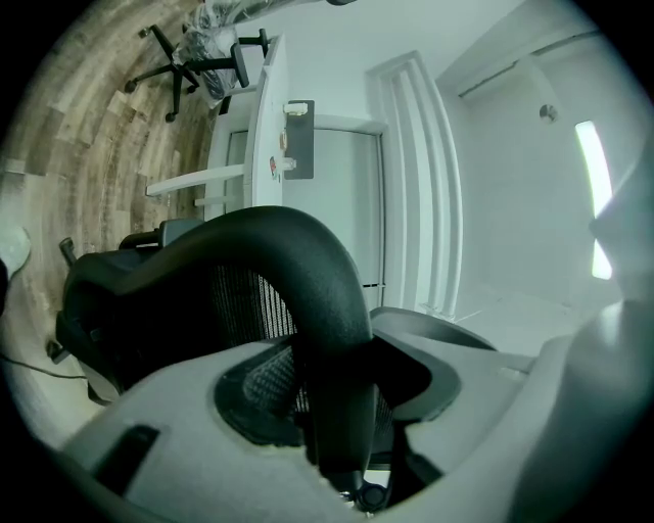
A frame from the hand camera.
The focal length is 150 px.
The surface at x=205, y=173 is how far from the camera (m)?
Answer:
About 0.558 m.
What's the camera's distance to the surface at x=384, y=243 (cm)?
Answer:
About 158.7 cm.
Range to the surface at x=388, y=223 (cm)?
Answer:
About 151.9 cm.
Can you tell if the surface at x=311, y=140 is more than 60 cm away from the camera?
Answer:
Yes.
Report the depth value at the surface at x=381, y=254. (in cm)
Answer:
About 160.3 cm.
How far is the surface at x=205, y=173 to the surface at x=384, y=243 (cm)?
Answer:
About 157.7 cm.
